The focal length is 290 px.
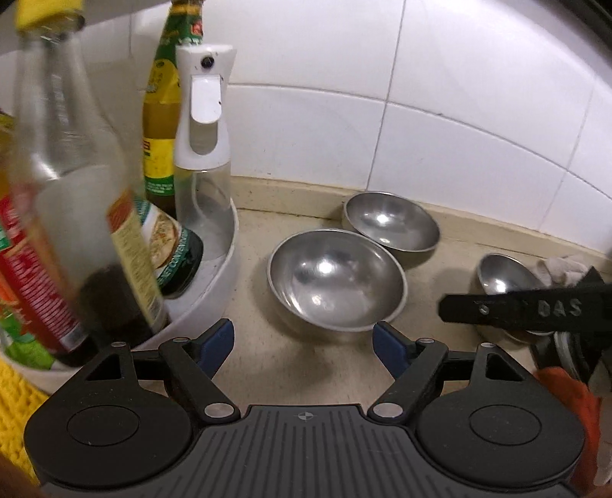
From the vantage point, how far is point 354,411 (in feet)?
0.195

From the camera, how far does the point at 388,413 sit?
0.190ft

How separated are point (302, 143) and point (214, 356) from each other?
0.948 feet

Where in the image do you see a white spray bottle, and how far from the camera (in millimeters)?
[203, 146], 198 millimeters

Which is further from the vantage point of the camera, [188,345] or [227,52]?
[227,52]

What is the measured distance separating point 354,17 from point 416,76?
0.100 meters

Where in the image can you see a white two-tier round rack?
(214,295)

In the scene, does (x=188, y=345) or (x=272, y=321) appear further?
(x=272, y=321)

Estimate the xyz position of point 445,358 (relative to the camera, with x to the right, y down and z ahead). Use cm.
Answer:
(4.7, 3.5, 8.5)

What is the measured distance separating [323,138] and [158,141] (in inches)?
7.55

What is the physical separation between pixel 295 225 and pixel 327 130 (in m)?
0.126

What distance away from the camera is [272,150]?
1.115 ft

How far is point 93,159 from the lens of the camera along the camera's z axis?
0.352ft

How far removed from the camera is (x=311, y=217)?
1.259 feet

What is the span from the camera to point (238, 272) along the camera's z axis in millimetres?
276

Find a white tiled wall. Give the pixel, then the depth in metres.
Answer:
[421, 115], 0.301 metres

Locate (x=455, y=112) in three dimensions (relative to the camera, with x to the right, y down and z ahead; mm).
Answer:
(188, -180, 294)

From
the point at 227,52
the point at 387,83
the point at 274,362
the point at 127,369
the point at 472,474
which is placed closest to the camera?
the point at 472,474

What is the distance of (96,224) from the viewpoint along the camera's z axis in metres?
0.114

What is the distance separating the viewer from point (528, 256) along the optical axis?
414 mm
